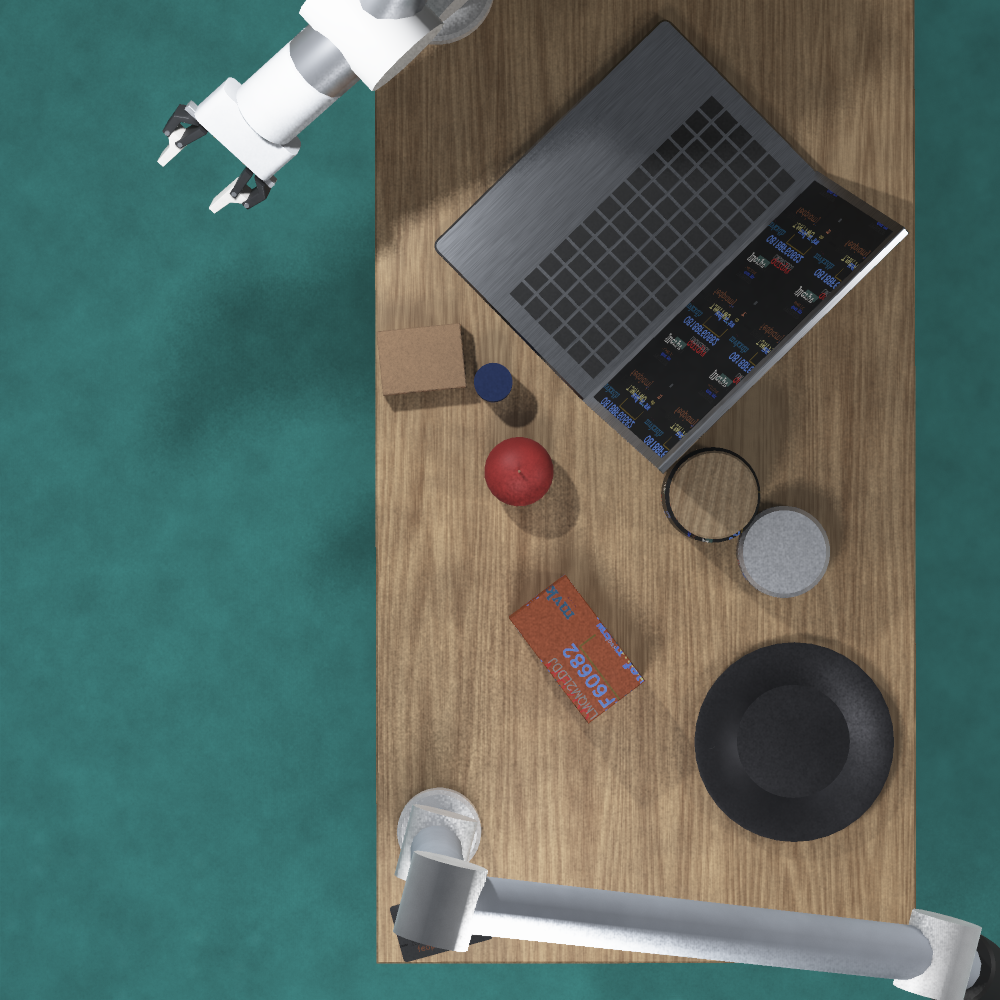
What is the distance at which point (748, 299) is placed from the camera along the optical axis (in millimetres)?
3338

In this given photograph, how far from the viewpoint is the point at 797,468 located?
3423mm

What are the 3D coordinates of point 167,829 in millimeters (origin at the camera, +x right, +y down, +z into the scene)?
(-386, 383, 4263)

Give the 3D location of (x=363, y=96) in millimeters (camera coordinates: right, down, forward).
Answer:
(-158, -468, 4262)

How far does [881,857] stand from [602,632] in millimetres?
345

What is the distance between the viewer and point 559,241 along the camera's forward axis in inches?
134.29

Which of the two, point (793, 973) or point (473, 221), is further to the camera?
point (793, 973)

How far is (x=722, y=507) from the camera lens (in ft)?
10.878

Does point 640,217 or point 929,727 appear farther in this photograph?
point 929,727

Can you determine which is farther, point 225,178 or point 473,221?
point 225,178

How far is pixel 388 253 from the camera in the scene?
342.3 centimetres

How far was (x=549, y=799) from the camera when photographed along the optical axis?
134.78 inches

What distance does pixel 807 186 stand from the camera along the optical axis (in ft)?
11.168

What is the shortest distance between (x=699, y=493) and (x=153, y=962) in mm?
1238

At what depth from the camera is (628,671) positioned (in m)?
3.353

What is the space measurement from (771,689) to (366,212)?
1067 millimetres

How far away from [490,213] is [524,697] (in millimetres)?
452
